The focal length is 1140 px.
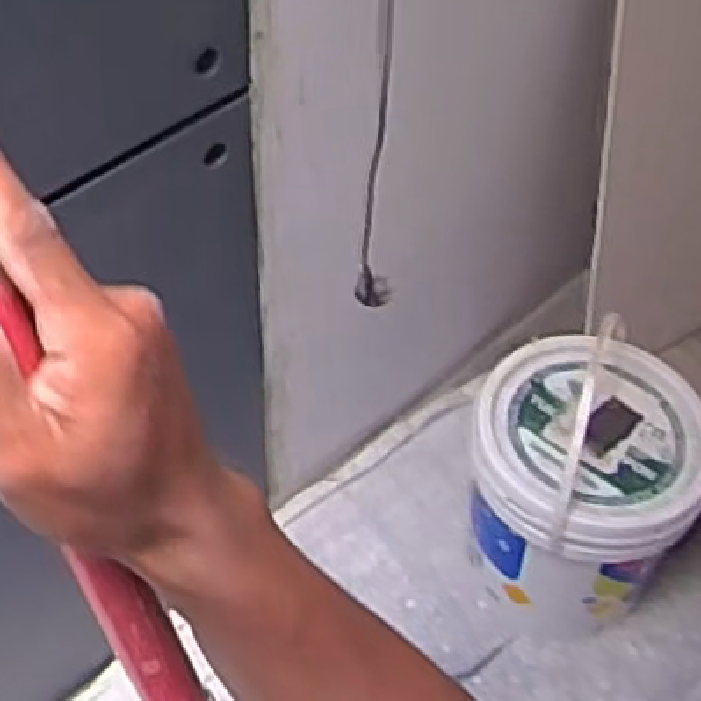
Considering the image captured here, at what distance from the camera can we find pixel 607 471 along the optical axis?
1.445 m

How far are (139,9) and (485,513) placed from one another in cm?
81.5

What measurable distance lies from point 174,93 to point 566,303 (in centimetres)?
86.8

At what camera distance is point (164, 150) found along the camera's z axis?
3.538ft

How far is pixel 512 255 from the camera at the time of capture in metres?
1.682

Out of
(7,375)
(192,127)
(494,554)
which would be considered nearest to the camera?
(7,375)

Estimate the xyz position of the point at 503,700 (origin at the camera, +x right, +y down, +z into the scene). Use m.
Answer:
(0.198, 0.455, 1.534)

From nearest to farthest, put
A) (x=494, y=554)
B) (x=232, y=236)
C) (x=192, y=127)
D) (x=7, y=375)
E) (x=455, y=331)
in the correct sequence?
1. (x=7, y=375)
2. (x=192, y=127)
3. (x=232, y=236)
4. (x=494, y=554)
5. (x=455, y=331)

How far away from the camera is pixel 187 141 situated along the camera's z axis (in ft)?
3.528

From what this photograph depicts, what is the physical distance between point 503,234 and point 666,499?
1.449 feet

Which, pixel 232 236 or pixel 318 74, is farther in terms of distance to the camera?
pixel 232 236

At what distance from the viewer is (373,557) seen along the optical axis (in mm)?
1612

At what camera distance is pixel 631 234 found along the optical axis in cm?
154.3

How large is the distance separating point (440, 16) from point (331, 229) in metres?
0.495

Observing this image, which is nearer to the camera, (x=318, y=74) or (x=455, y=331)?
(x=318, y=74)

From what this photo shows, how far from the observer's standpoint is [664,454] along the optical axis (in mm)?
1471

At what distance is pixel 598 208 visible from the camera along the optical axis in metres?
1.610

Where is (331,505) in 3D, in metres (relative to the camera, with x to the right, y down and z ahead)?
(-0.030, 0.234, 1.748)

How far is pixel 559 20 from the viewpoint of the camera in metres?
1.475

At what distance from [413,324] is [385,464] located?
276mm

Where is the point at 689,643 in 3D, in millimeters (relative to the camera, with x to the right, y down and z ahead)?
(465, 402, 1628)

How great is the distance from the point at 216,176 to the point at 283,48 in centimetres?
14.9
